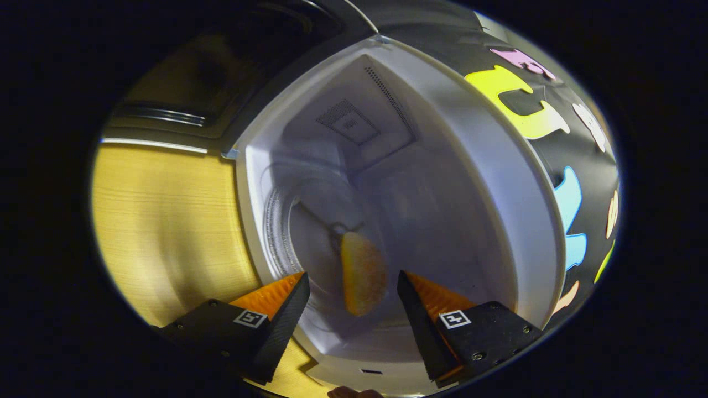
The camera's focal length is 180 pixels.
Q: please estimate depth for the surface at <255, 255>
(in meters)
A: I'd estimate 0.146 m.
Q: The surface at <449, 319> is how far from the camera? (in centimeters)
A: Somewhere near 6.1 cm.
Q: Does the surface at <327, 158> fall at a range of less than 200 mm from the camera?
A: No
